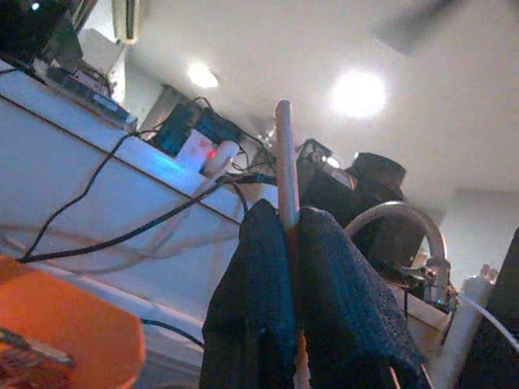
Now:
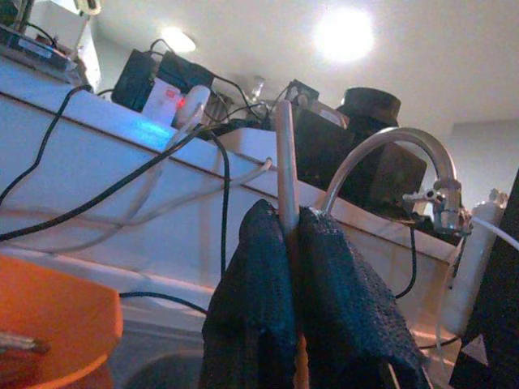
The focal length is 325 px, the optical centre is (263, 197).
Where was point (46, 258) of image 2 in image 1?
[73, 277]
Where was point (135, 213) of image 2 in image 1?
[157, 247]
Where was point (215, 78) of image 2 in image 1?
[243, 134]
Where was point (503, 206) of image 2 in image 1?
[493, 282]
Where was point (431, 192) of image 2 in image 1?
[424, 268]
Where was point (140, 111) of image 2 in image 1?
[175, 156]
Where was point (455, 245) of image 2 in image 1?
[445, 313]
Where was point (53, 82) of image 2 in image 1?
[111, 127]
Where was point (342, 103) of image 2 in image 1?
[352, 164]
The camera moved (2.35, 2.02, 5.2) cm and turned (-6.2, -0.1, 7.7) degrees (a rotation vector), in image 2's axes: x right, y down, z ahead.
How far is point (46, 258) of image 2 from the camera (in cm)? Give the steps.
In image 1: (73, 277)
Lens distortion: small
With the camera's turn undone = (73, 277) rotated by (6.2, 0.1, -7.7) degrees = (88, 264)
Parallax in x = 88 - 46 = 42 px
Pixels from centre = 88 - 263 = -175 px
Depth = (focal length × move right - pixels from centre × move ahead) / parallax = (325 × 2.35 - (-175) × 5.2) / 42 = (763.75 - (-910)) / 42 = 1673.75 / 42 = 39.9 cm
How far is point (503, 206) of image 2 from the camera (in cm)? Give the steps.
In image 1: (493, 282)
Lens distortion: small
With the camera's turn undone = (493, 282) rotated by (6.2, 0.1, -7.7) degrees = (497, 215)
Parallax in y = 215 - 206 = 9 px, too small to triangulate
Estimated depth ≈ 56.7 cm
